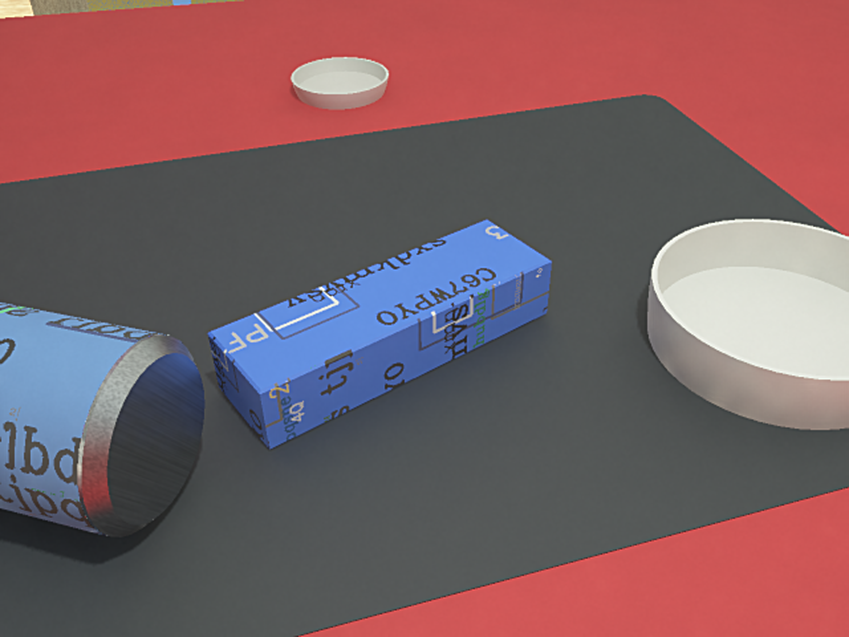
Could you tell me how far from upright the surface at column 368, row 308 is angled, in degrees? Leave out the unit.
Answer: 90
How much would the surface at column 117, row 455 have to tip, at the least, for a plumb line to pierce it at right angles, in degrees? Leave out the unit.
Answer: 90
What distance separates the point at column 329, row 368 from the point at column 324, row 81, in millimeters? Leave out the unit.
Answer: 268
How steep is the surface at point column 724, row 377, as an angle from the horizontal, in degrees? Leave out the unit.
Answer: 87
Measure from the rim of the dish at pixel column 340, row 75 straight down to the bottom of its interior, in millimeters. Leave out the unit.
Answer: 7
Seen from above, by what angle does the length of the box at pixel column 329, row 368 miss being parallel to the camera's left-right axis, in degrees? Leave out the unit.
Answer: 36
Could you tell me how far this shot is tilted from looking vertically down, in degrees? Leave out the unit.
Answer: 52
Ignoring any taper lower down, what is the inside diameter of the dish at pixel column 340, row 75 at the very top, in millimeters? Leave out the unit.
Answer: 50
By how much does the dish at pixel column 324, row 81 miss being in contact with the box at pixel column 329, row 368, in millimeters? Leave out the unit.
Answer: 164
